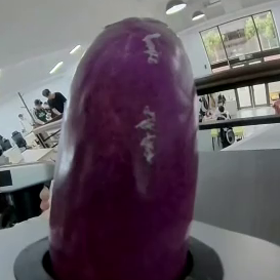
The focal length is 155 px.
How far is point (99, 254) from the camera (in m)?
0.053
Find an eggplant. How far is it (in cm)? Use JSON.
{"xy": [124, 160], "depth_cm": 5.6}
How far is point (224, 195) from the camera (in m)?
0.367
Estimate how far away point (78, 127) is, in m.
0.060
